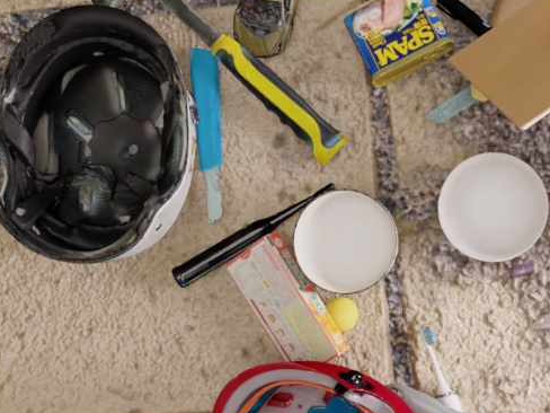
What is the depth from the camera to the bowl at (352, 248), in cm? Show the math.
Edges: (293, 242), (399, 242)
Physical size across the line of sight ~ 11.9 cm
Size in the image = 399 - 293 = 106 px
Focal length ~ 1030 px
Distance from the camera = focal length * physical size / size in the image = 1030 * 11.9 / 106 = 115.6 cm
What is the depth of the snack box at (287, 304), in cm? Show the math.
Edges: (255, 244), (329, 361)
Physical size across the line of sight ~ 15.6 cm
Size in the image = sqrt((329 - 255)**2 + (361 - 244)**2) = 138 px
Distance from the camera = focal length * physical size / size in the image = 1030 * 15.6 / 138 = 116.4 cm
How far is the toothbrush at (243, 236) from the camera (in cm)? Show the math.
Edges: (175, 281), (334, 186)
Physical size across the line of sight ~ 21.3 cm
Size in the image = sqrt((334 - 175)**2 + (281 - 186)**2) = 185 px
Distance from the camera = focal length * physical size / size in the image = 1030 * 21.3 / 185 = 118.6 cm
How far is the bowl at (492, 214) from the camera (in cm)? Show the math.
Edges: (437, 207), (548, 207)
Physical size across the line of sight ~ 12.4 cm
Size in the image = 548 - 437 = 111 px
Distance from the camera = focal length * physical size / size in the image = 1030 * 12.4 / 111 = 115.1 cm
